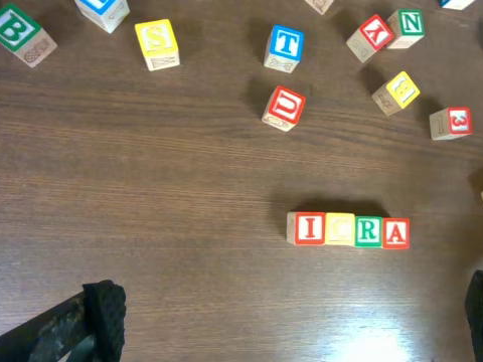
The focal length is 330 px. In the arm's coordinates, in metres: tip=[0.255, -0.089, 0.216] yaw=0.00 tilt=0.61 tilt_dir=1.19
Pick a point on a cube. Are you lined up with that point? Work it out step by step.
Cube: pixel (372, 35)
Going straight down, the gripper lands at: (224, 240)
Error right in the picture ≈ 0.144 m
Error up in the picture ≈ 0.212 m
Picture right, in the arm's axes = (cos(yaw), sin(yaw)) = (cos(0.00), sin(0.00)) = (1.000, 0.000)
Picture up, in the arm's axes = (-sin(yaw), cos(yaw)) = (0.000, 1.000)
Move = error right * picture right + error up * picture up = 0.144 * (1.000, 0.000) + 0.212 * (0.000, 1.000) = (0.144, 0.212) m
Goal = tip + move = (0.255, -0.089) + (0.144, 0.212) = (0.399, 0.123) m
Distance to move = sqrt(0.144^2 + 0.212^2) = 0.256 m
Lined up (within 0.02 m)? 0.256 >= 0.02, so no
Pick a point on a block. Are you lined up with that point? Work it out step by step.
Block: pixel (10, 26)
Going straight down, the gripper lands at: (224, 240)
Error right in the picture ≈ -0.175 m
Error up in the picture ≈ 0.172 m
Picture right, in the arm's axes = (cos(yaw), sin(yaw)) = (cos(0.00), sin(0.00)) = (1.000, 0.000)
Picture up, in the arm's axes = (-sin(yaw), cos(yaw)) = (0.000, 1.000)
Move = error right * picture right + error up * picture up = -0.175 * (1.000, 0.000) + 0.172 * (0.000, 1.000) = (-0.175, 0.172) m
Goal = tip + move = (0.255, -0.089) + (-0.175, 0.172) = (0.080, 0.083) m
Distance to move = sqrt((-0.175)^2 + 0.172^2) = 0.245 m
Lined up (within 0.02 m)? 0.245 >= 0.02, so no
